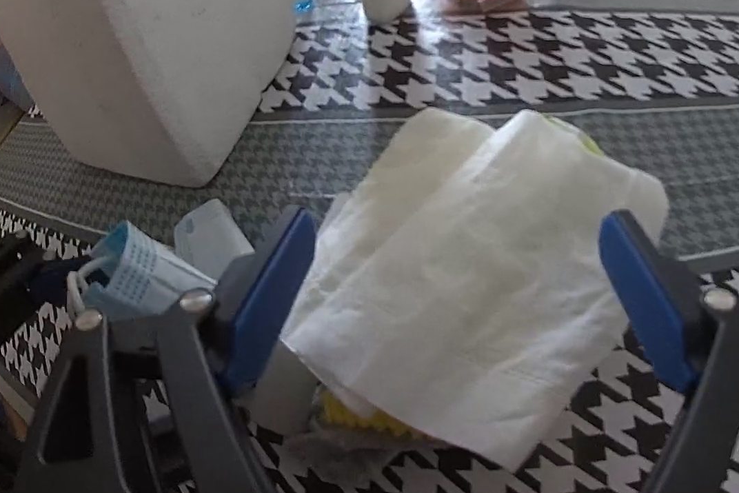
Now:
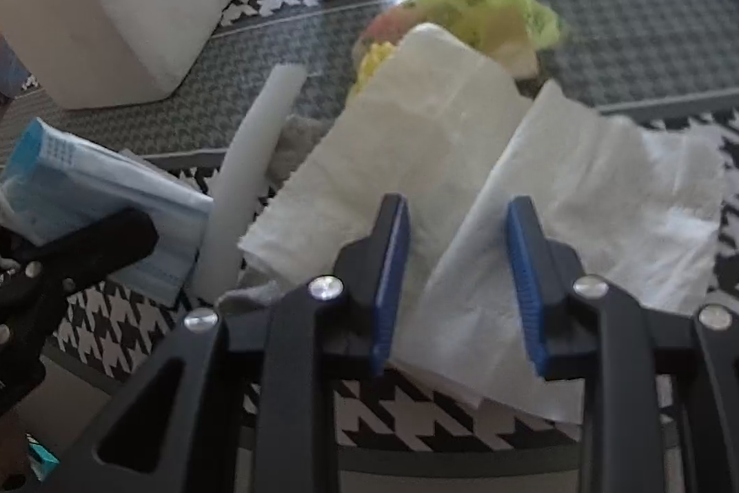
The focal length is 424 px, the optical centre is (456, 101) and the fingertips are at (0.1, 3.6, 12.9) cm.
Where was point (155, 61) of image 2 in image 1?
[193, 149]
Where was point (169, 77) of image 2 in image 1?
[207, 166]
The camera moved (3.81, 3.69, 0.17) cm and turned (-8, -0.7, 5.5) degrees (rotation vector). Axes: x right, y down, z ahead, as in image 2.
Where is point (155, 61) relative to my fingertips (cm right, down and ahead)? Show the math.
Match in image 1: (193, 149)
Lens distortion: too large to triangulate
Estimated depth: about 20.8 cm
Right of the camera: about -18.3 cm
Down from the camera: about -2.4 cm
From the fingertips = (right, down, depth) - fingertips = (-18.3, -2.4, 20.8) - (0.1, 3.6, 12.9) = (-18.4, -6.0, 7.9) cm
Would the fingertips close on that exact spot? no
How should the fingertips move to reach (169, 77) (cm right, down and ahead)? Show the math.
Match in image 1: (207, 166)
Lens distortion: too large to triangulate
Estimated depth: about 22.1 cm
Right of the camera: about -18.0 cm
Down from the camera: about -1.5 cm
From the fingertips = (right, down, depth) - fingertips = (-18.0, -1.5, 22.1) - (0.1, 3.6, 12.9) = (-18.1, -5.1, 9.2) cm
Would the fingertips close on that exact spot? no
